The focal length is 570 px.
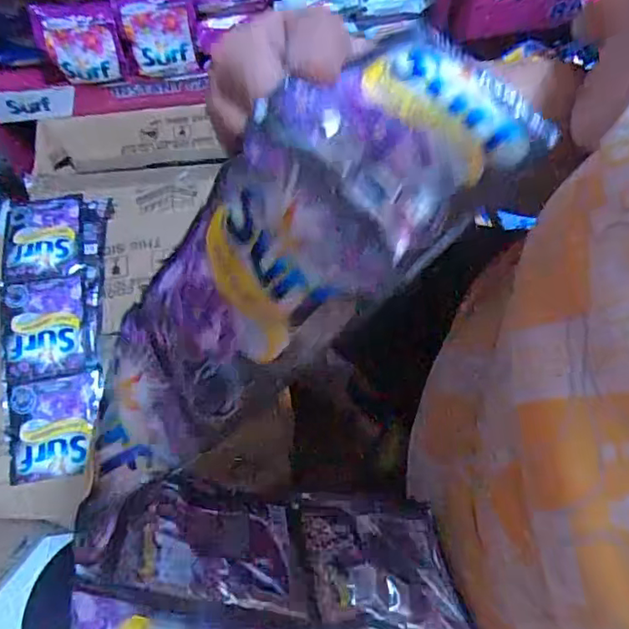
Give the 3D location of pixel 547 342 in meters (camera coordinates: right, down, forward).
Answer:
(0.088, 0.011, 0.216)

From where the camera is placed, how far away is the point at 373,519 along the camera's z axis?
0.37 metres

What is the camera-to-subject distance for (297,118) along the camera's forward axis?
21.6 cm

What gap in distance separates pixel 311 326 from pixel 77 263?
0.49 m

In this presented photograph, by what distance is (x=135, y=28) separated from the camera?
69.6cm

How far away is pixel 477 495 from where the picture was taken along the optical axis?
1.006 feet

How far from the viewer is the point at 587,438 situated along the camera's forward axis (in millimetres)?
193

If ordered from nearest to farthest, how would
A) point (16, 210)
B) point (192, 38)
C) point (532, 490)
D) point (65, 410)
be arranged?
point (532, 490), point (65, 410), point (16, 210), point (192, 38)

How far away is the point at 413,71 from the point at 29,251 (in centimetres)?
53.2

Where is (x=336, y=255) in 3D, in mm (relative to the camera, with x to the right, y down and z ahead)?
(8, -22, 213)

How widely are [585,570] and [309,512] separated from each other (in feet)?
0.69

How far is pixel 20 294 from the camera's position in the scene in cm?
60.4

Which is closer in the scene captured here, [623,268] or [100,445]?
[623,268]

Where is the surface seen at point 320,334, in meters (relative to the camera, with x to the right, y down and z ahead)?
(0.002, 0.008, 0.217)

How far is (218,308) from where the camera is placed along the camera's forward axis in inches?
9.47

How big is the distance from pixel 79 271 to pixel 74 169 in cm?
18.6

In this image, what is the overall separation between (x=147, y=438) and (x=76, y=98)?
0.68 meters

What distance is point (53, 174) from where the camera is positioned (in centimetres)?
73.4

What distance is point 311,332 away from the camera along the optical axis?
0.714 feet

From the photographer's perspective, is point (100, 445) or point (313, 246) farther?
point (100, 445)

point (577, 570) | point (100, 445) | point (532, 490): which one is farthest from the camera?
point (100, 445)

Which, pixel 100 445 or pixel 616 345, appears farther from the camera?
pixel 100 445

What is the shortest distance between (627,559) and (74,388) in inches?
20.67
